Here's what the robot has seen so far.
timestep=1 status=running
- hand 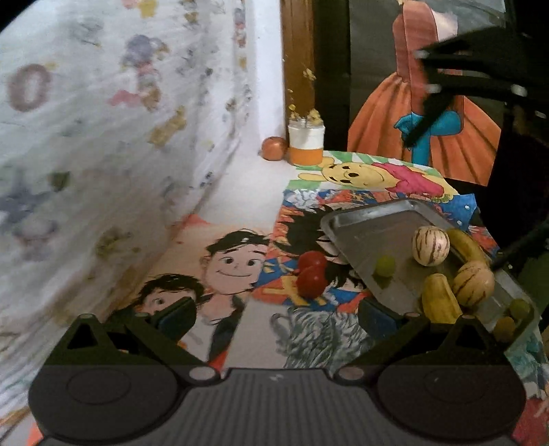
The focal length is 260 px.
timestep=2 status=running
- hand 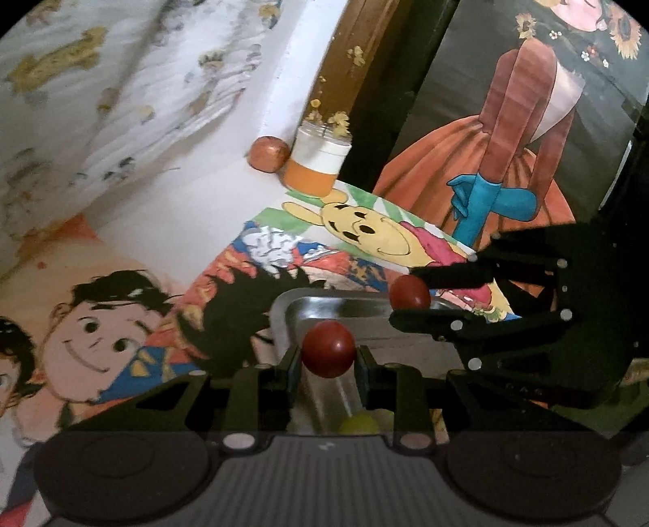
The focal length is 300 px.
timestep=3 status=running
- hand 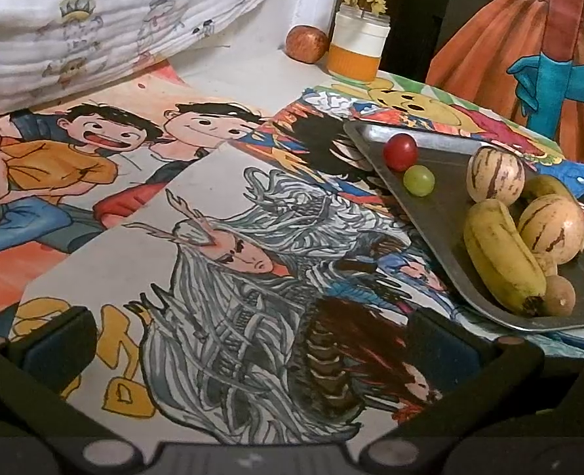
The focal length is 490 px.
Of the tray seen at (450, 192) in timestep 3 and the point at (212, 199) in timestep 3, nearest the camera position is the point at (212, 199) in timestep 3.
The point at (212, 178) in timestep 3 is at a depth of 299 mm.
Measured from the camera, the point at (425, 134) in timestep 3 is 489 mm away.
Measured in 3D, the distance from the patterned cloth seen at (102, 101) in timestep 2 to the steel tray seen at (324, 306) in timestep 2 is 243 mm.
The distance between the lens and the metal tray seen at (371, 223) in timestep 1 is 367 mm.
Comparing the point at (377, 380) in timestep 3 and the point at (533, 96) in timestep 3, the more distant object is the point at (533, 96) in timestep 3.
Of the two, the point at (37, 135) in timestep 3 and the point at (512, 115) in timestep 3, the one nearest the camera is the point at (37, 135) in timestep 3.
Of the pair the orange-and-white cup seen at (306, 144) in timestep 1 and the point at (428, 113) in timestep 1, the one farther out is the orange-and-white cup seen at (306, 144) in timestep 1.
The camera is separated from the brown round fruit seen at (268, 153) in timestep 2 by 442 mm.
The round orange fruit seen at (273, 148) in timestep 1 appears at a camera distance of 591 mm.
